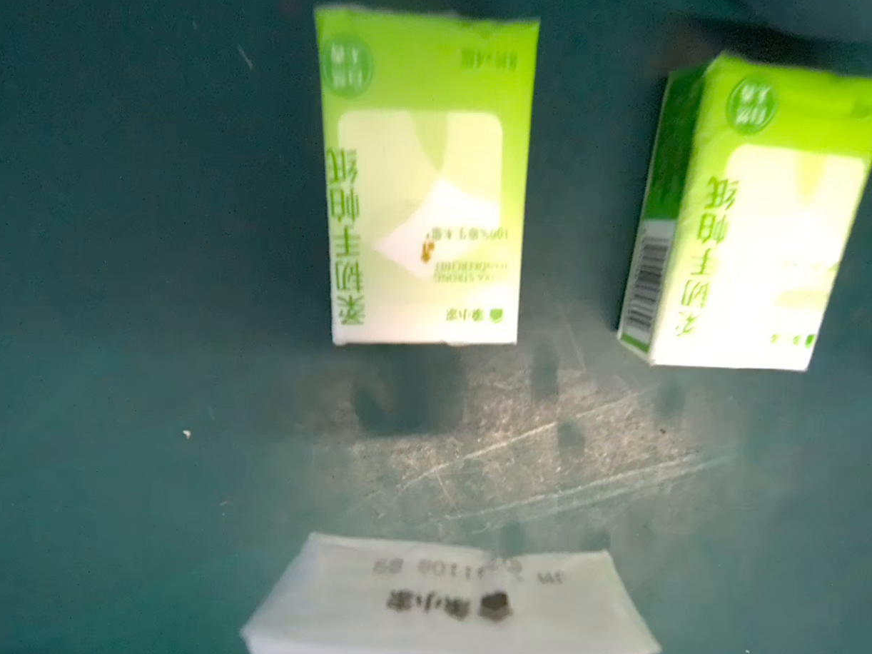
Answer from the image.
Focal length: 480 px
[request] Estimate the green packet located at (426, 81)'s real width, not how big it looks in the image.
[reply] 0.050 meters
